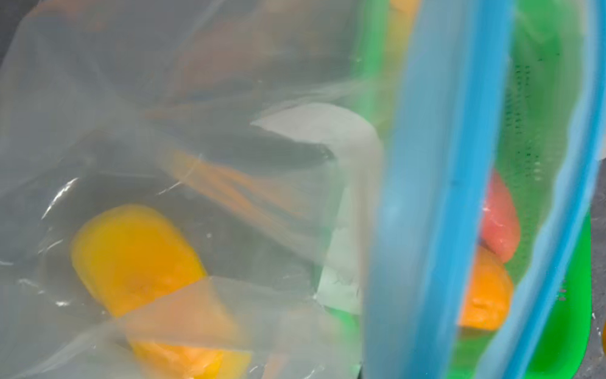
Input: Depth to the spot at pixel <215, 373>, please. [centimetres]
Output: 28.0
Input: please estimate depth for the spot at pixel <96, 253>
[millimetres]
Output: 270
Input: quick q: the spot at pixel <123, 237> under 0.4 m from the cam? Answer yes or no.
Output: Yes
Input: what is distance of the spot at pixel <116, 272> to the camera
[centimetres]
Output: 26.7
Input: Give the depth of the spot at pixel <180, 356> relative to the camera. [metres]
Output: 0.272
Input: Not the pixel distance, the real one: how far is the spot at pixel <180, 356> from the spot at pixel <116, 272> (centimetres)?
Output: 5.9
